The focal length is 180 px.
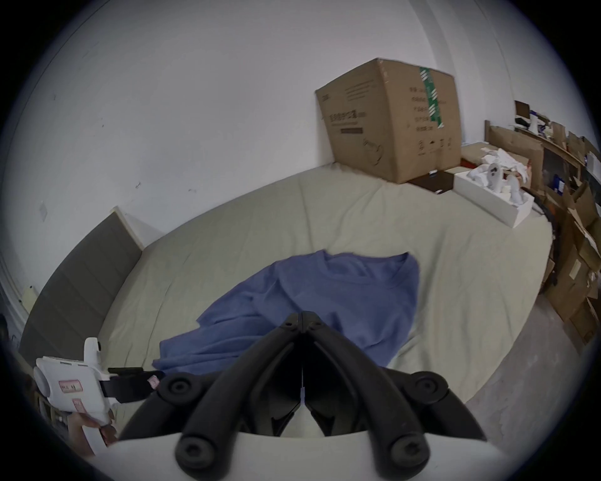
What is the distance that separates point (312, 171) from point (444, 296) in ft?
3.078

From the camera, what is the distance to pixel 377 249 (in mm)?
373

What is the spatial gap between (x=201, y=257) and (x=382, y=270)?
22.44 inches

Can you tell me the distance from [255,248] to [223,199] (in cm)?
67.6

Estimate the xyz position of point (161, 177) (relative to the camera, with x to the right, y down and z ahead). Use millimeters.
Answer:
(-847, -385, 824)

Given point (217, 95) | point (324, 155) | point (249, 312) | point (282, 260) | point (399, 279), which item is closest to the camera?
point (399, 279)

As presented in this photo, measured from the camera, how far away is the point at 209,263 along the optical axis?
517mm

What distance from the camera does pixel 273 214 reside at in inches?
26.07

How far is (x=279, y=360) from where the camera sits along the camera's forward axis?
0.065 m

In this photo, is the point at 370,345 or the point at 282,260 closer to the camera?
the point at 370,345

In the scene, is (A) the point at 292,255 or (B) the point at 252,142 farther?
(B) the point at 252,142

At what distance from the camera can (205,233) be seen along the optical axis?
2.387ft

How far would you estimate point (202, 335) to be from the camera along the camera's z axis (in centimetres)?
28.8

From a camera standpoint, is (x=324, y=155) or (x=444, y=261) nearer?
(x=444, y=261)

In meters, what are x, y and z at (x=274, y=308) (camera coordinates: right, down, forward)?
(-0.047, 0.124, 0.307)

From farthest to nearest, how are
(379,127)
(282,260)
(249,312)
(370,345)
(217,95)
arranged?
1. (217,95)
2. (379,127)
3. (282,260)
4. (249,312)
5. (370,345)

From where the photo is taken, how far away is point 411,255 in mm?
323

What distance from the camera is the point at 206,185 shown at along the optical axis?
0.947 metres

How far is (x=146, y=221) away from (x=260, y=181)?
842mm

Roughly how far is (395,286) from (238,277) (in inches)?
13.97

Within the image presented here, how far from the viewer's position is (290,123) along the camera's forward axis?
2.959ft

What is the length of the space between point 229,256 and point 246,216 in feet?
0.830

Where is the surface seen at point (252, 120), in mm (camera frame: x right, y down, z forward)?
(-270, -681, 832)
